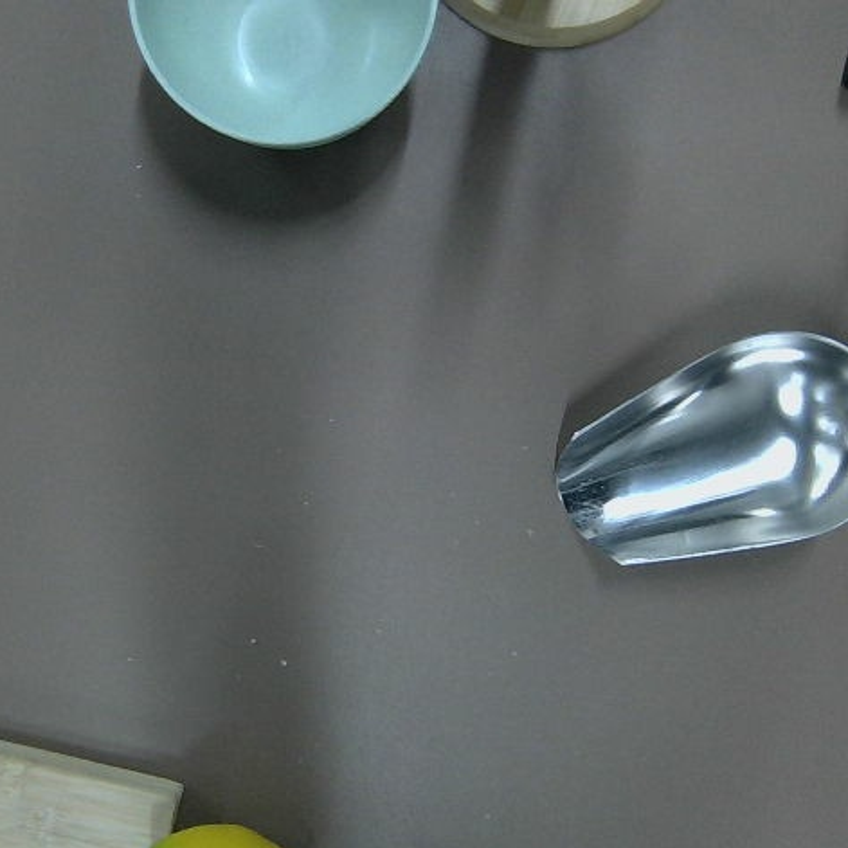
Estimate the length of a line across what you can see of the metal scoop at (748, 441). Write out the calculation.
Real span: about 9.5 cm
Endpoints: (732, 345), (766, 544)
Span in the image = sqrt((766 - 732)^2 + (544 - 345)^2) = 202 px
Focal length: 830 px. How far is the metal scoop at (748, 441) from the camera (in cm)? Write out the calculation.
Depth = focal length * real span / span in the image = 830 * 9.5 / 202 = 39.0 cm
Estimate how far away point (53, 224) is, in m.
0.42
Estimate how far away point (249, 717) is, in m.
0.43
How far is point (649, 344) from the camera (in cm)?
41.9
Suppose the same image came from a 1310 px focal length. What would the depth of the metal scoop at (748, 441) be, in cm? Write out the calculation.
Depth = focal length * real span / span in the image = 1310 * 9.5 / 202 = 61.6 cm
